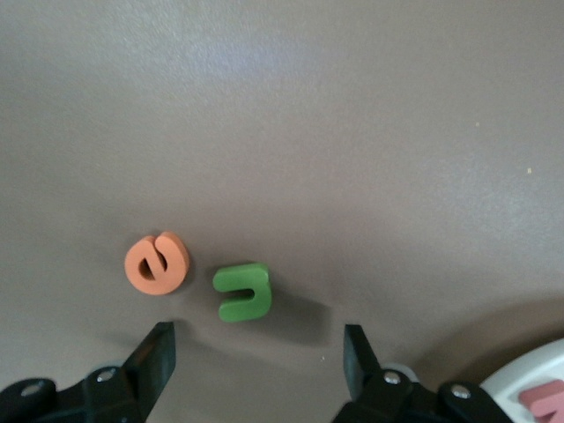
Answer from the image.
### depth of pixel (x=146, y=189)
(Unit: centimeters)
14.6 cm

### Pixel (x=226, y=385) further away than pixel (x=211, y=95)? Yes or no?
Yes

### Pixel (x=352, y=180) is how far from the camera? (Unit: centimeters)
15.0 cm

### Depth to pixel (x=525, y=245), please. (Unit: centimeters)
16.0 cm

